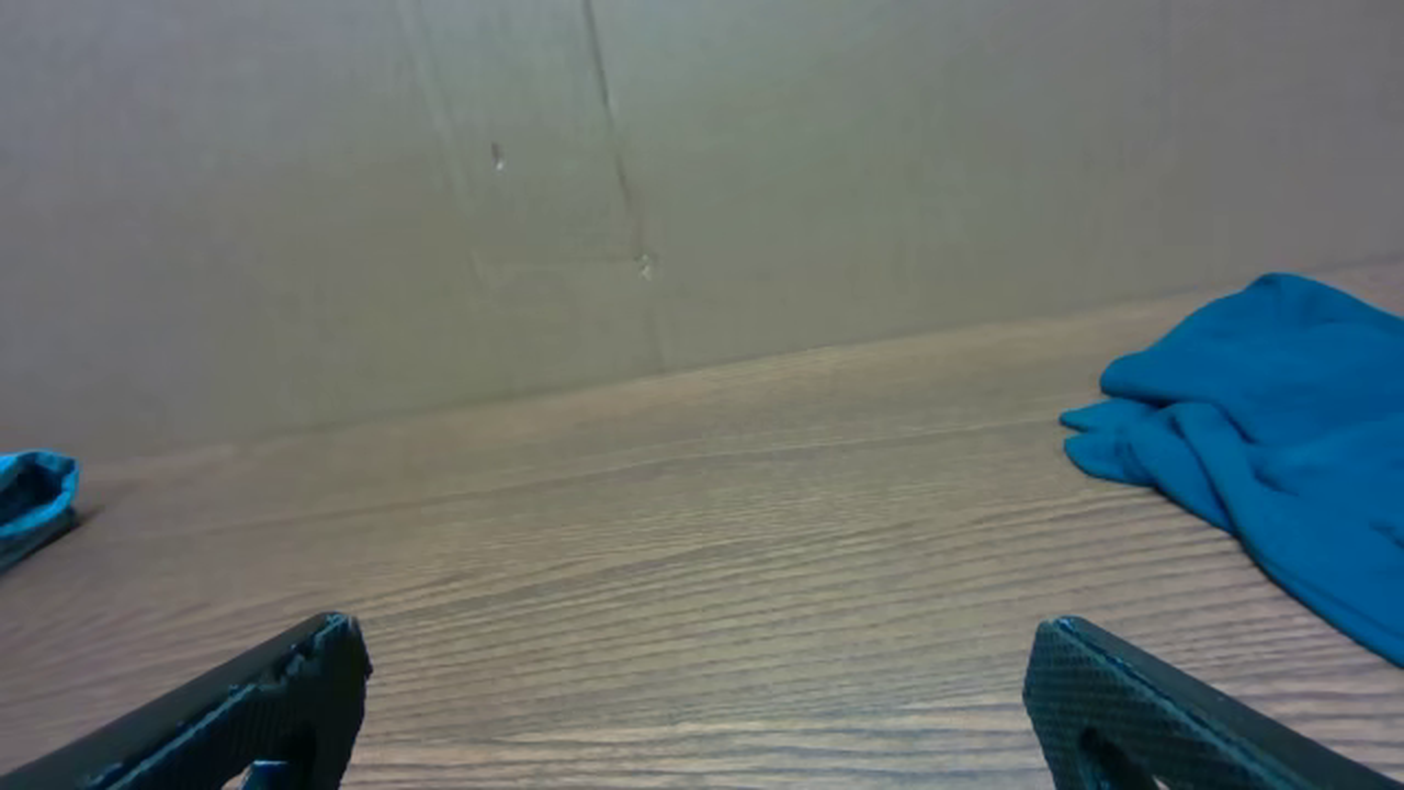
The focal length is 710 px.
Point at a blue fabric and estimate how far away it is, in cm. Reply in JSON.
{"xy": [36, 472], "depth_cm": 58.2}
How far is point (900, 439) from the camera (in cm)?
47.3
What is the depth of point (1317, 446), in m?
0.352
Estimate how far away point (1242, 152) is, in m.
0.543
